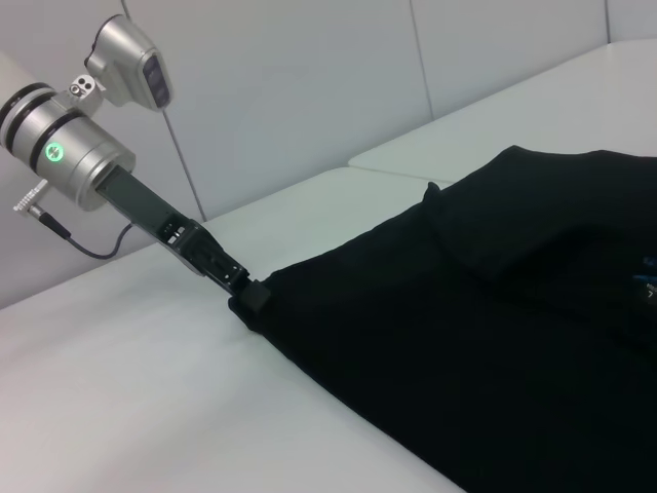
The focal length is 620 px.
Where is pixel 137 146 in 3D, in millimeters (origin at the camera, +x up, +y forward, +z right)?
(121, 742, -234)

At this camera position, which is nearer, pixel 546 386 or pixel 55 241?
pixel 546 386

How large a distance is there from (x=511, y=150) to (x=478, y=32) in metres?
0.37

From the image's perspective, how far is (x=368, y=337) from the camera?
16.67 inches

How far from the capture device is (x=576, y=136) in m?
0.71

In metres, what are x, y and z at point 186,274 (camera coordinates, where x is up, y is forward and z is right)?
(-0.028, 0.641, -0.152)

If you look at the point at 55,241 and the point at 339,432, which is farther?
the point at 55,241

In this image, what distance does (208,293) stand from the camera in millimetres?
579

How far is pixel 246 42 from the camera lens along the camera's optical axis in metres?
0.79

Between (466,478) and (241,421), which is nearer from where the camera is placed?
(466,478)

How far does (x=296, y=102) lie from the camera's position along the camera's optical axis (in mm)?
839

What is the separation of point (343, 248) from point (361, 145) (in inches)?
14.83

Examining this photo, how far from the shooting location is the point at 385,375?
0.38 m

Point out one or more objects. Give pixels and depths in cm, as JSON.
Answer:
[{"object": "pale panelled wall", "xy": [309, 83], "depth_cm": 84.4}]

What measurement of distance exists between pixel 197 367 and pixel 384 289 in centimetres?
15.2

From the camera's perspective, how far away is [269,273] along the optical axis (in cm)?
58.4

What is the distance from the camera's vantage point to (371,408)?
351 mm

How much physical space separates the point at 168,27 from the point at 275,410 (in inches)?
20.66
